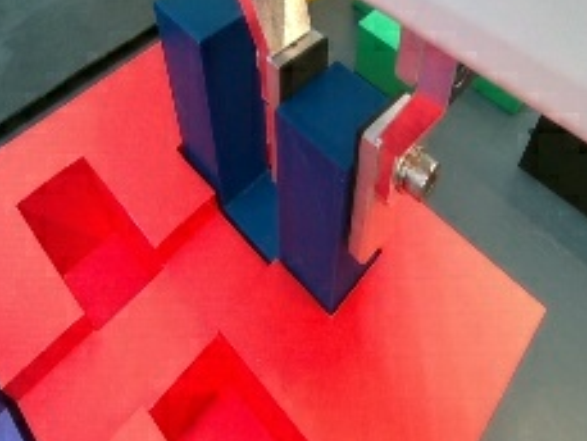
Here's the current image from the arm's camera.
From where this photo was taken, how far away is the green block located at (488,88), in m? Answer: 0.303 meters
